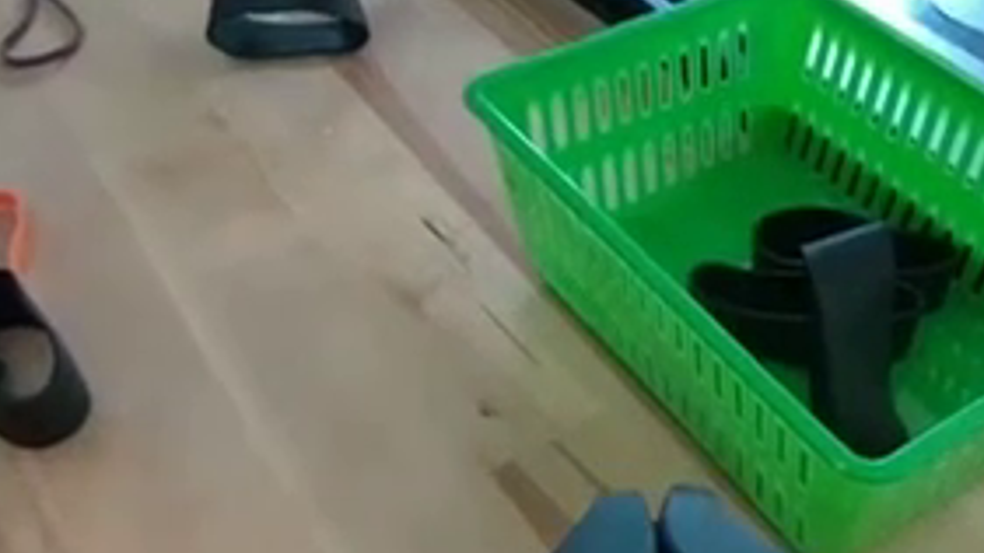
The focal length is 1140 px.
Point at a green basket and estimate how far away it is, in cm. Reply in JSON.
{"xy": [747, 103], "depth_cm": 34.3}
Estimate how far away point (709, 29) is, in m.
0.32
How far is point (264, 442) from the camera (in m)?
0.28
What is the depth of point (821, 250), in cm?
25.4
